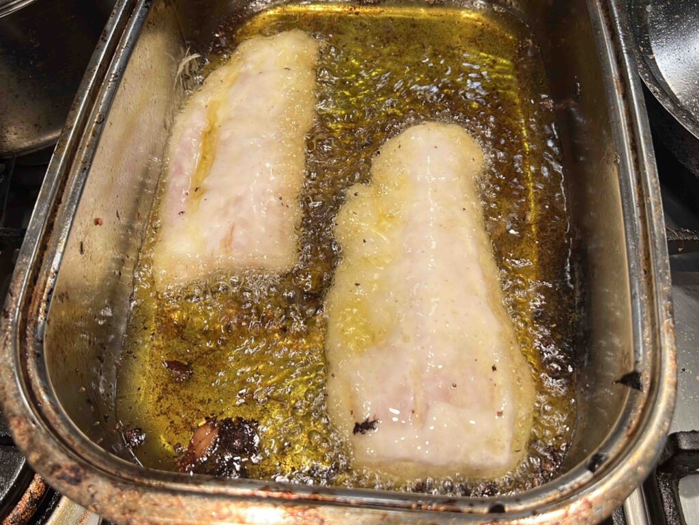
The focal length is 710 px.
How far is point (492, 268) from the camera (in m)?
0.346
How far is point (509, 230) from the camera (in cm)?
36.4
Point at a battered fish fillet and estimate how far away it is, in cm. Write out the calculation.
Location: (424, 319)
Endpoints: (409, 128), (437, 476)
Span in the image = √((437 − 409)² + (476 − 128)²) = 349 px
Actual span ≈ 15.9 cm
Distance from the camera = focal length × actual span / span in the image = 710 × 15.9 / 349 = 32.3 cm
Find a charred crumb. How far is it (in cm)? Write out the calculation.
Location: (222, 448)
Endpoints: (179, 465), (258, 435)
Span in the image = √((258 − 179)² + (465 − 435)²) = 85 px
Actual span ≈ 3.7 cm
Distance from the camera = focal length × actual span / span in the image = 710 × 3.7 / 85 = 30.9 cm
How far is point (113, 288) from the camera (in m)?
0.341
